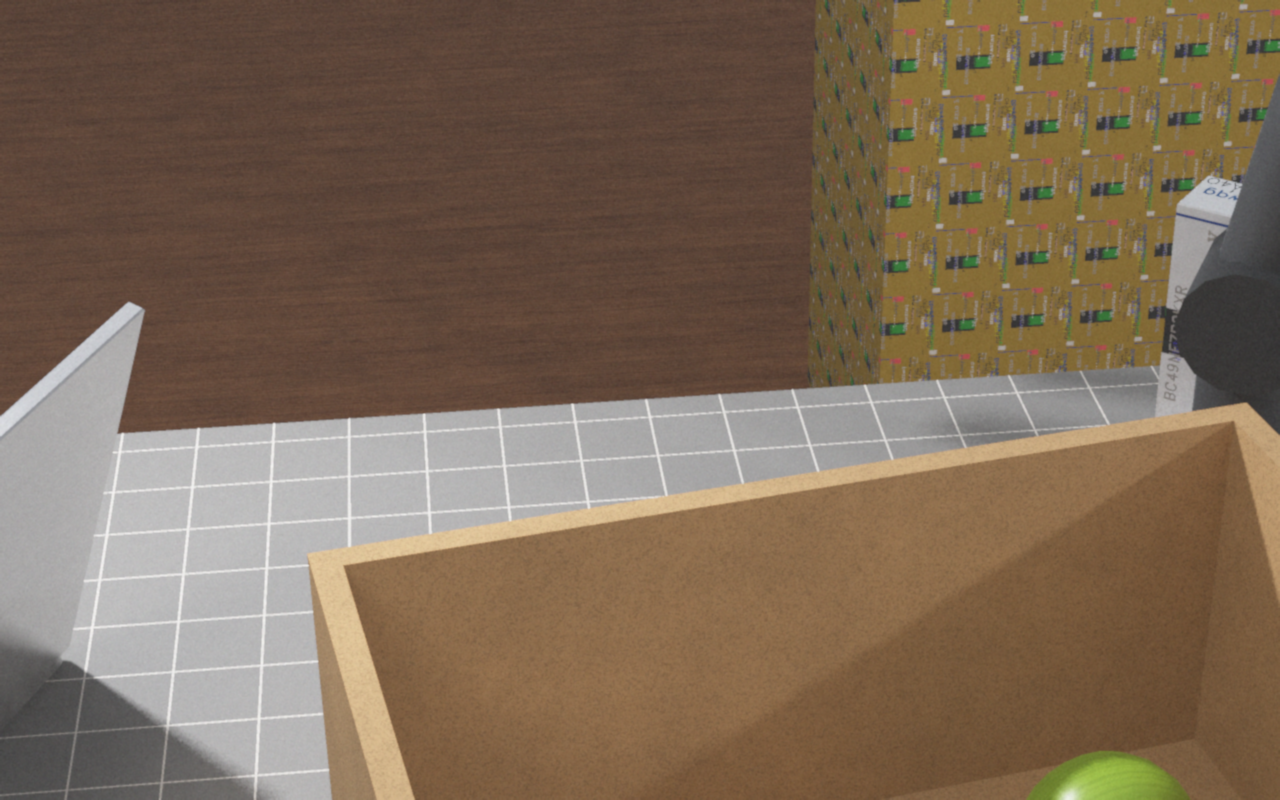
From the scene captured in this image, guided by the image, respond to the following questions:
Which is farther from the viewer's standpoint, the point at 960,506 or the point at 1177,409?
the point at 1177,409

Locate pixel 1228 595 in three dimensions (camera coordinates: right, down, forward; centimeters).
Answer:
(25.3, 8.4, 104.7)

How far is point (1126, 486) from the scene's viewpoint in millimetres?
1020

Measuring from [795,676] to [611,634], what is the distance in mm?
88

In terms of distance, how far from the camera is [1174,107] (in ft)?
7.917

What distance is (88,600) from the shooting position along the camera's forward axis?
3.992 feet

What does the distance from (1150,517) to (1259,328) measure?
0.111 meters

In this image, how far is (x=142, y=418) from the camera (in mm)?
2981

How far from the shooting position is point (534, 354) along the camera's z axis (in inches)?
122.28

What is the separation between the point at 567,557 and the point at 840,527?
0.114 meters

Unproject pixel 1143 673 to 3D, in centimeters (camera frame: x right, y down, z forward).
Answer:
(22.2, 12.1, 107.4)

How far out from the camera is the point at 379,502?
4.238 feet

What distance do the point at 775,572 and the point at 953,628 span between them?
0.091 m

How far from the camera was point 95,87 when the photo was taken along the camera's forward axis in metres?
3.893

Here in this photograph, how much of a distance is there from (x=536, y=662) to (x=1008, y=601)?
20.6 centimetres

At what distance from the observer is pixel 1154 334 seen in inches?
100.06

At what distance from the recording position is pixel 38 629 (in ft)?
3.651

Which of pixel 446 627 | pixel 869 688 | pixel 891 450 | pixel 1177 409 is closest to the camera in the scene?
pixel 446 627

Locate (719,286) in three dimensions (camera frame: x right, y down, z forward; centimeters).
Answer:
(10.6, -15.2, 326.1)

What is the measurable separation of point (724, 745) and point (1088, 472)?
0.191 meters

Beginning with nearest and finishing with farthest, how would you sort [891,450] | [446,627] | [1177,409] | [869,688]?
[446,627] → [869,688] → [1177,409] → [891,450]
